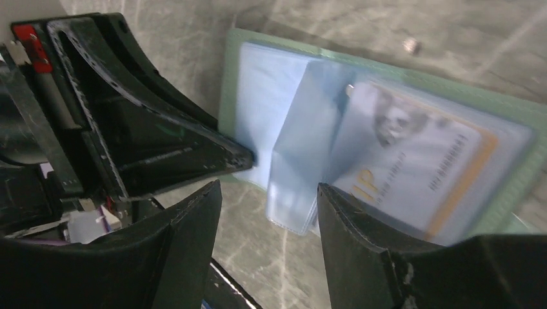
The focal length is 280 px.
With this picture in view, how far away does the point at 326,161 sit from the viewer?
0.510 ft

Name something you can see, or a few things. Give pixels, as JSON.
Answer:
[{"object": "clear blue sleeve", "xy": [293, 173]}]

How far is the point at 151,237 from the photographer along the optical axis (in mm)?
76

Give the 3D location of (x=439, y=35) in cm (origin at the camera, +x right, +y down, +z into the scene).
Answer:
(6.6, -4.8, 11.4)

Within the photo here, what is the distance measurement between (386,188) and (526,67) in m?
0.072

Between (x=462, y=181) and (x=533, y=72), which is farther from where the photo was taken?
(x=462, y=181)

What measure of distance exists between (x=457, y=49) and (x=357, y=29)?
0.045 metres

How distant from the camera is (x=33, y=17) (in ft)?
0.434

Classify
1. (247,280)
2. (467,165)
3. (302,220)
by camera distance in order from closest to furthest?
(467,165) < (302,220) < (247,280)

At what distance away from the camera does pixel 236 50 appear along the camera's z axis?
0.190m

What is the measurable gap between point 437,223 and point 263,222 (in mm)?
121

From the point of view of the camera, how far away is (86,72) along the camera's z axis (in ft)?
0.447

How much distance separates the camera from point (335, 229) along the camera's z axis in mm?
100

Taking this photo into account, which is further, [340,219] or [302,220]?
[302,220]

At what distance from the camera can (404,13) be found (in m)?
0.121

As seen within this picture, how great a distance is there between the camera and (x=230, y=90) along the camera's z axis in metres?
0.194

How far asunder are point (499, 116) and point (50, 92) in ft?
0.645

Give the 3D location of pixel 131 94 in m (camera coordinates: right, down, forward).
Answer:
(-0.075, -0.030, 0.142)
